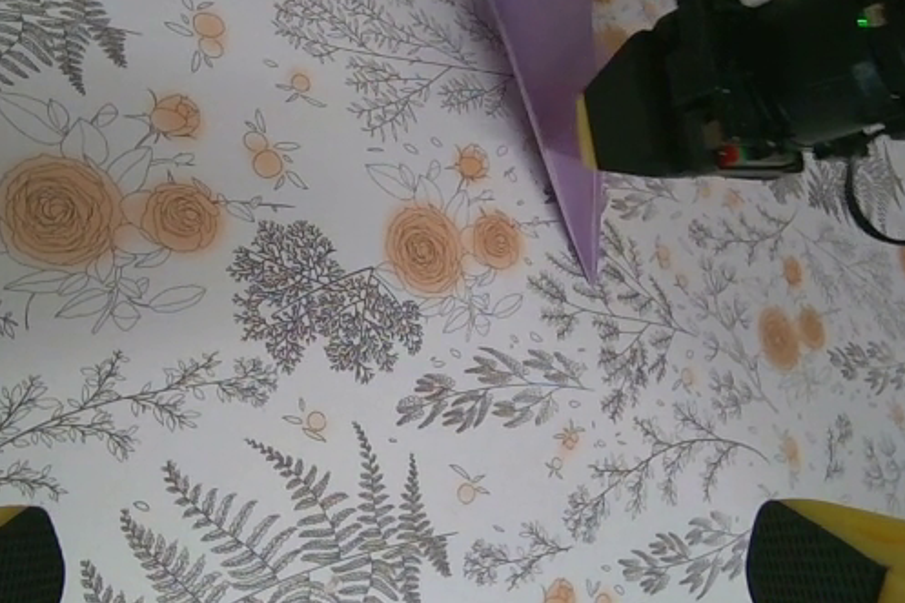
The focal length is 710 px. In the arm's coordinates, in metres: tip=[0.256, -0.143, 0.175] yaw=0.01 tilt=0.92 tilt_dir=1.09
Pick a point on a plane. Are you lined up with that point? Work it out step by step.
Plane: at (545, 37)
Where the gripper would land if lowered vertically: (135, 527)
Error right in the picture ~ 0.177 m
Error up in the picture ~ 0.236 m
Picture right, in the arm's axes = (cos(yaw), sin(yaw)) = (cos(0.01), sin(0.01)) = (1.000, 0.010)
Picture up, in the arm's axes = (-sin(yaw), cos(yaw)) = (-0.010, 1.000)
Move = error right * picture right + error up * picture up = 0.177 * (1.000, 0.010) + 0.236 * (-0.010, 1.000) = (0.175, 0.238) m
Target = tip + move = (0.256, -0.143) + (0.175, 0.238) = (0.431, 0.095) m
Distance to move = sqrt(0.175**2 + 0.238**2) = 0.295 m
Lined up (within 0.02 m)? 0.295 >= 0.02, so no
